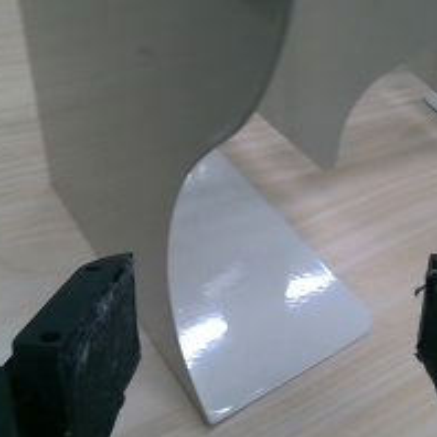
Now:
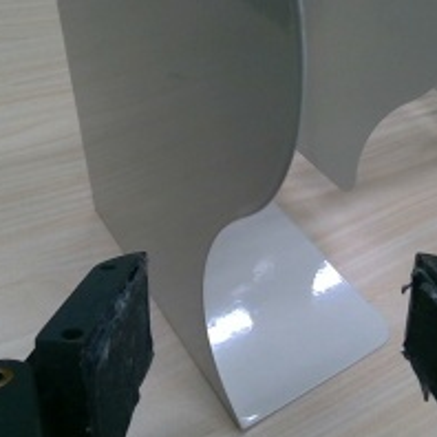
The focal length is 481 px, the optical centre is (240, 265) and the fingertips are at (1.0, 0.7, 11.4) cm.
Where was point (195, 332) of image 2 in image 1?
[159, 316]
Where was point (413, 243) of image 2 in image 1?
[396, 229]
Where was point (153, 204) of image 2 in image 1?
[115, 180]
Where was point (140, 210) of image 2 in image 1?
[100, 186]
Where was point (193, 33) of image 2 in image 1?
out of view
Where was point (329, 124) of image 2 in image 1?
[311, 98]
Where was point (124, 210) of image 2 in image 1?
[83, 186]
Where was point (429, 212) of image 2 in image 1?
[412, 199]
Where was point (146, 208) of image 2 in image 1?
[107, 184]
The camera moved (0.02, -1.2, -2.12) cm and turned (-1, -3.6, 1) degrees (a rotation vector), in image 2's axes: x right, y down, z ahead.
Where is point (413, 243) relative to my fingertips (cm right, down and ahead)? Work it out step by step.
Match in image 1: (396, 229)
Lens distortion: small
With the camera's turn undone = (396, 229) rotated by (1, 3.6, -1) degrees = (430, 217)
Shift in y = 217 - 243 = -26 px
Pixels from centre = 217 - 265 = -48 px
Depth = (focal length * move down - pixels from centre * move ahead) / shift = (481 * (-1.2) - (-48) * (-2.12)) / (-26) = (-577.2 - 101.76) / (-26) = -678.96 / (-26) = 26.1 cm
Right of the camera = (x - centre x) * depth / focal length = (413 - 240) * 26.1 / 481 = 9.4 cm
Down from the camera = (y - centre y) * depth / focal length = (243 - 265) * 26.1 / 481 = -1.2 cm
From the fingertips = (right, down, depth) - fingertips = (9.4, -1.2, 26.1) - (1.0, 0.7, 11.4) = (8.4, -1.9, 14.7) cm
If I closed now, would that point be between the fingertips? no
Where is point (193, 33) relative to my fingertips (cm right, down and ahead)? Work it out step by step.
Match in image 1: out of view, so can't triangulate
Depth by eye ~ 10.4 cm
Right of the camera = (x - centre x) * depth / focal length = (193 - 240) * 10.4 / 481 = -1.0 cm
Down from the camera = (y - centre y) * depth / focal length = (33 - 265) * 10.4 / 481 = -5.0 cm
From the fingertips = (right, down, depth) - fingertips = (-1.0, -5.0, 10.4) - (1.0, 0.7, 11.4) = (-2.0, -5.7, -1.0) cm
If I closed now, would that point be between the fingertips? no
